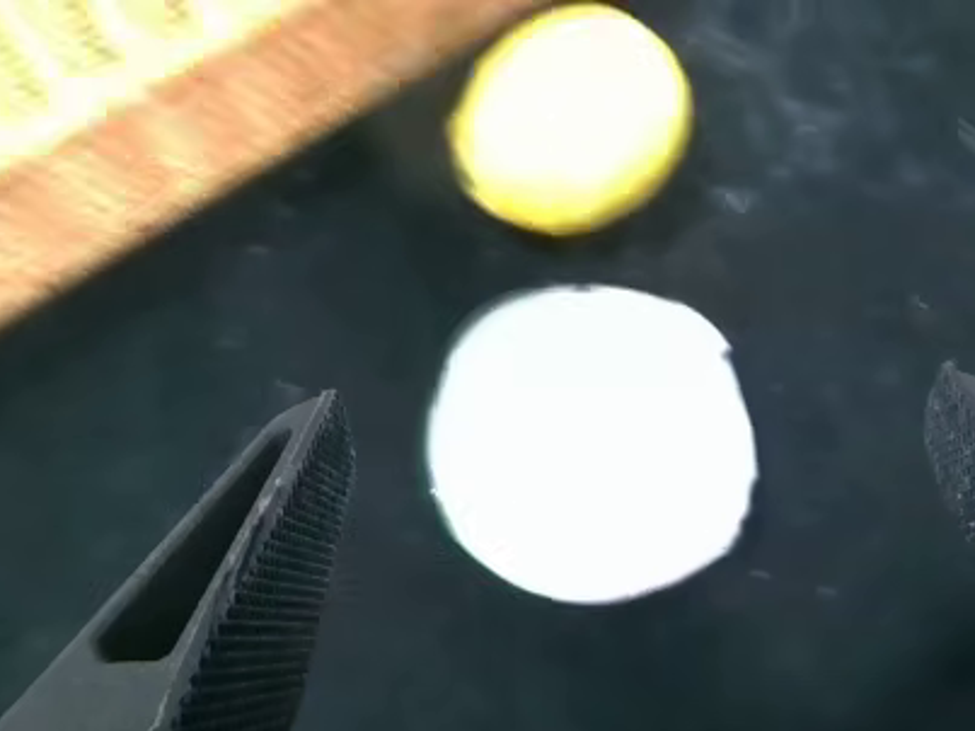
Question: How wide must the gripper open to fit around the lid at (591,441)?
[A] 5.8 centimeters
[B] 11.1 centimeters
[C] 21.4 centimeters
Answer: B

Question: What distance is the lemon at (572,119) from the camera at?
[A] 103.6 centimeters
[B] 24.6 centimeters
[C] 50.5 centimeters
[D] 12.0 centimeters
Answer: B

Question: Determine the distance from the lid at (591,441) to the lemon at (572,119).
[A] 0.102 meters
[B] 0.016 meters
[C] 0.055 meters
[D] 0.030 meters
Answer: A

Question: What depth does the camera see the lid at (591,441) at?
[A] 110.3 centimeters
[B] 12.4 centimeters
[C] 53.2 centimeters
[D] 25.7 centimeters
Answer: D

